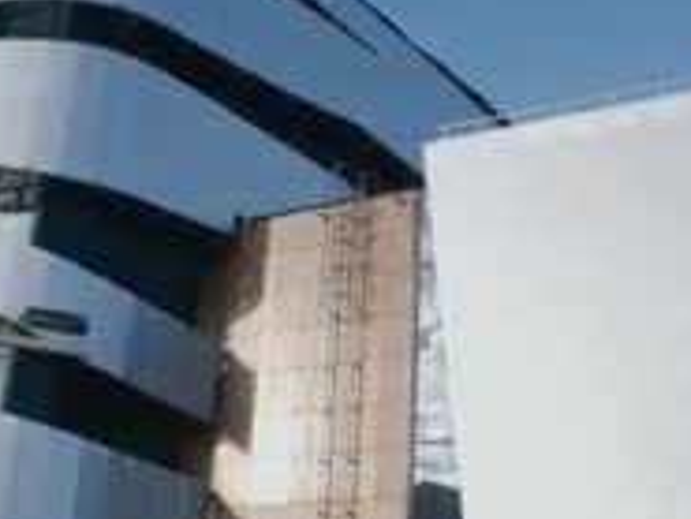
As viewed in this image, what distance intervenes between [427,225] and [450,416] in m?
5.31

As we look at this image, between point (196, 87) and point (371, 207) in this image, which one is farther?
point (196, 87)

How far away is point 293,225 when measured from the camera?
31940 millimetres

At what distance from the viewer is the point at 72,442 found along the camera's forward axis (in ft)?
90.8

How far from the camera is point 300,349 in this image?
98.1 feet

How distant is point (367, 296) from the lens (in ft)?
95.5

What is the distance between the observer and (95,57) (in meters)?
31.5

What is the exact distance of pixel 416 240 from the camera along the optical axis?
2910cm

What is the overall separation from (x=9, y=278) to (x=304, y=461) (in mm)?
8530

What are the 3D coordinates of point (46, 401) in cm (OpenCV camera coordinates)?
(-731, 351, 2800)

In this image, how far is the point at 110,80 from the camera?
31.6 metres

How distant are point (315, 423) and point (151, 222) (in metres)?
7.79

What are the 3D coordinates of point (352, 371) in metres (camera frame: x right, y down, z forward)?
(0.18, 2.83, 28.46)

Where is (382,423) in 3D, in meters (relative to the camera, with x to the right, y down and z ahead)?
(0.90, 4.00, 27.39)

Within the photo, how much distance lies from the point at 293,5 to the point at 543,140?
577 inches

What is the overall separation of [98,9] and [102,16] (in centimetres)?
30

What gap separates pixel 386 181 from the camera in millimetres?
40440

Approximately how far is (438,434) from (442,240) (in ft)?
14.7

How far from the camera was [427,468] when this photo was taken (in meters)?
26.2

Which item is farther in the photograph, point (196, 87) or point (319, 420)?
point (196, 87)
